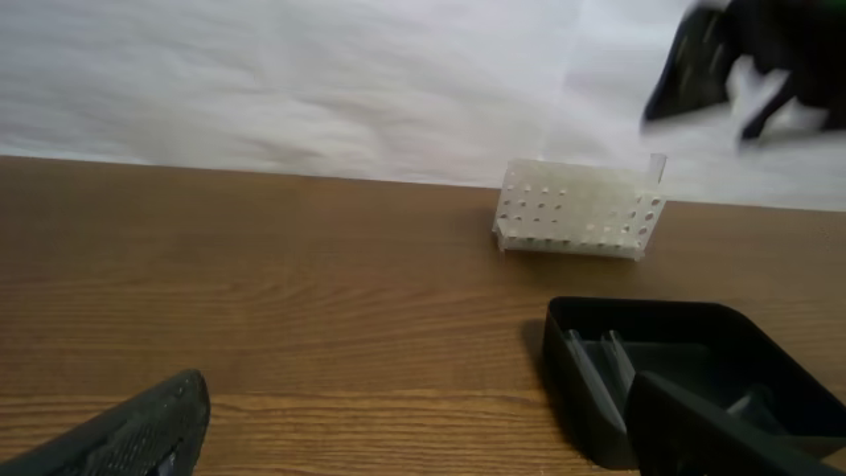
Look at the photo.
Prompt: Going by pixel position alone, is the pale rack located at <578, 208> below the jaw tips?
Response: no

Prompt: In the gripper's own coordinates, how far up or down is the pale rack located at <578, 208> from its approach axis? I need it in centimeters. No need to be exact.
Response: down by 11 cm

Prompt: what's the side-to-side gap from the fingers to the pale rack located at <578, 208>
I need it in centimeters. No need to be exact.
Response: right by 17 cm

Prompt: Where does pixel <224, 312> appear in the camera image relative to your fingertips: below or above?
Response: above

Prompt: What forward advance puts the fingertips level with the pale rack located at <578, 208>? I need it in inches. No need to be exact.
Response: around 15 in

